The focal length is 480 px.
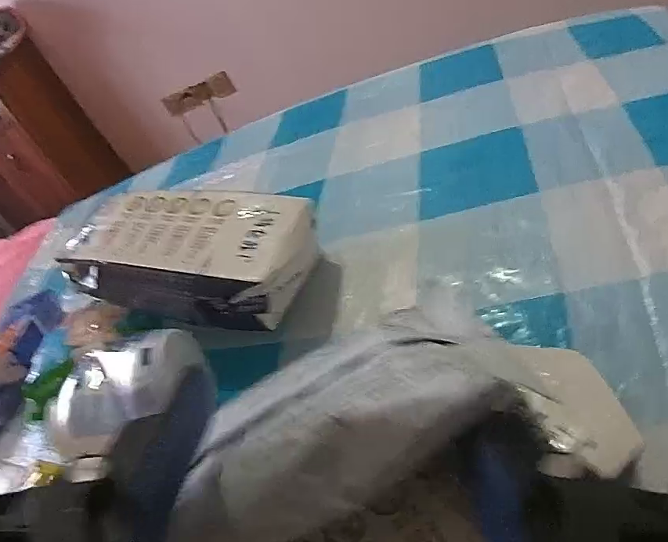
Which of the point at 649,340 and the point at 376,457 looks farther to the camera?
the point at 649,340

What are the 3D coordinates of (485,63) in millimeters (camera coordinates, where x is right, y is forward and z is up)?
(102, 292, 138)

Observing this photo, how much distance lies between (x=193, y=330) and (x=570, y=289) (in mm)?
172

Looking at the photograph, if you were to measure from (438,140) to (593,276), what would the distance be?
0.418ft

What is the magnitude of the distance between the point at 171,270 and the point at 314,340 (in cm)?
6.6

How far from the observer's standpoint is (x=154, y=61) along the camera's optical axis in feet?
5.162

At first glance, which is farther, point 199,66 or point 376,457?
point 199,66

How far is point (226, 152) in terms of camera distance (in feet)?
1.220

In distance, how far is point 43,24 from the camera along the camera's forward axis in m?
1.538

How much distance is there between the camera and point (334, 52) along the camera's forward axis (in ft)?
4.476

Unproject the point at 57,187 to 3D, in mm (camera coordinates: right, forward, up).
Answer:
(-1227, 1872, 362)

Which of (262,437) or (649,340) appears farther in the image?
(649,340)

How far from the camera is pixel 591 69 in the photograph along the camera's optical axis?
0.782ft

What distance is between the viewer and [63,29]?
1544 mm

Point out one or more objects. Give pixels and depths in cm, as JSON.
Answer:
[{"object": "grey mailer bag", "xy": [352, 424], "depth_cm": 9.9}]

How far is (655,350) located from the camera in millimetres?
127

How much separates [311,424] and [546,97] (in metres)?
0.224

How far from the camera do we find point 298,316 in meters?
0.211
